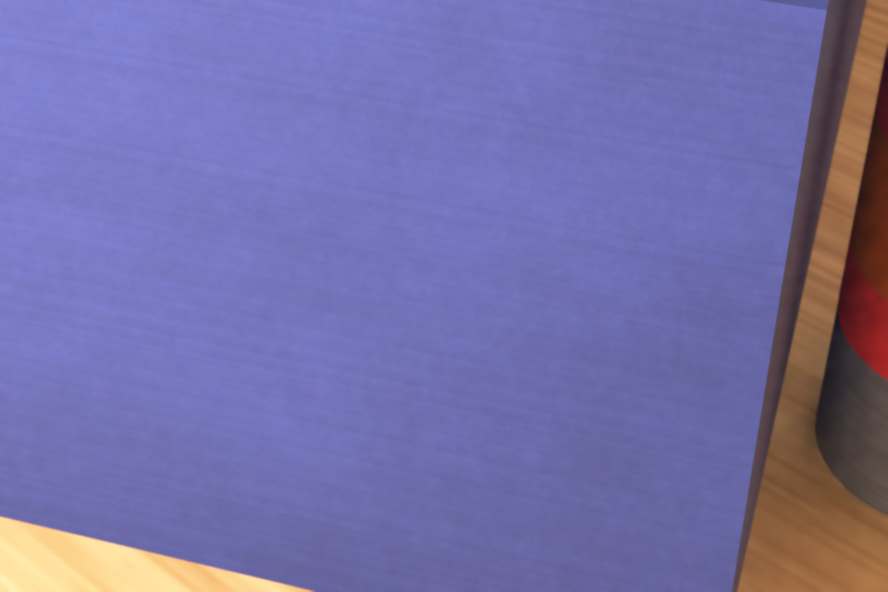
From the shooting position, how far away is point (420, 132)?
0.973 feet

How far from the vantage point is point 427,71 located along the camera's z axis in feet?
0.944

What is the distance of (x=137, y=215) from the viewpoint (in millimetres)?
330

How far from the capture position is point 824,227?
1.604ft

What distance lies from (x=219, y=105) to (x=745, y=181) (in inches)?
3.69

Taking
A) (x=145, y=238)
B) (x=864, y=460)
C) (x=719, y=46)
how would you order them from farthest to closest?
(x=864, y=460)
(x=145, y=238)
(x=719, y=46)

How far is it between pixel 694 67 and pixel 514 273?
57 millimetres

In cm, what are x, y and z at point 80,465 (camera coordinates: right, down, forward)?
(-8.2, 3.8, 38.7)

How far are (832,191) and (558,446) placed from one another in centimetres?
19.7

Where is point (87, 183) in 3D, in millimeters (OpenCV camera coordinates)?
(-68, -22, 328)

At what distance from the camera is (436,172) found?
0.989ft

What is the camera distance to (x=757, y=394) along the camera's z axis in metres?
0.313

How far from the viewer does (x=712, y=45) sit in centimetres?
26.8

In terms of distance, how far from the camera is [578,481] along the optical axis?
1.121 feet

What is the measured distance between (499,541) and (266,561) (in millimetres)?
60

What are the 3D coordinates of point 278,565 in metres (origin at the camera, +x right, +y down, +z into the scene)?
(-0.037, 0.061, 0.389)

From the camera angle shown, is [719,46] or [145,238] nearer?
[719,46]

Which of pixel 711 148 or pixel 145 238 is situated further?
pixel 145 238

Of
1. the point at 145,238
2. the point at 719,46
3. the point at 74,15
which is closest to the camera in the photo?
the point at 719,46

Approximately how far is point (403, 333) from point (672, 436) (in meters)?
0.055

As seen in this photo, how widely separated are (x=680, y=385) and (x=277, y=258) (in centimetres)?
8.0

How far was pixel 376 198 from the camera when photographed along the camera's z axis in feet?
1.015
